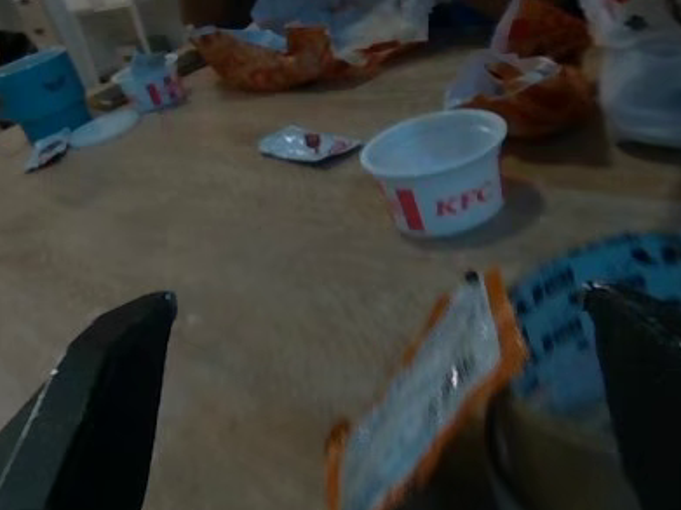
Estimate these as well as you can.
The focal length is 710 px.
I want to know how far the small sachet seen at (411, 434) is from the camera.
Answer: ~0.18 m
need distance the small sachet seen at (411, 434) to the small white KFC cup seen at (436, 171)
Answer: ~0.15 m
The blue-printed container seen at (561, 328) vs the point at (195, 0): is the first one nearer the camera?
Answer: yes
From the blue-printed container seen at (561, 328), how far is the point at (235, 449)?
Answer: ~0.12 m
